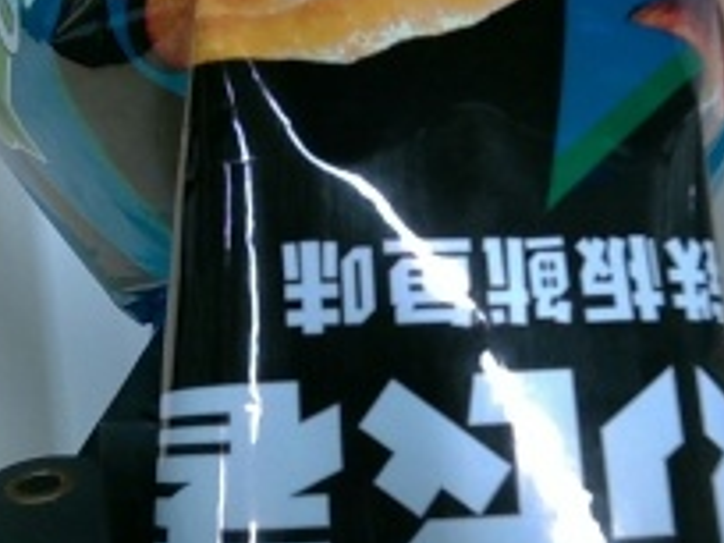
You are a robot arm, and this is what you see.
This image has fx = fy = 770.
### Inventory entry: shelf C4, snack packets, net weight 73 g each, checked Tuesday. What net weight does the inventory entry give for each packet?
The entry gives a net weight of 73 g for each packet.

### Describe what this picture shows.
A blurry close-up of a shiny, mostly black package with large white Chinese characters appearing upside down, with another bluish package behind it on the left.

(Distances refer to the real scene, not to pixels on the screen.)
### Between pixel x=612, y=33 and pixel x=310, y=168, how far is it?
31 mm

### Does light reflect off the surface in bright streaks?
Yes, it does.

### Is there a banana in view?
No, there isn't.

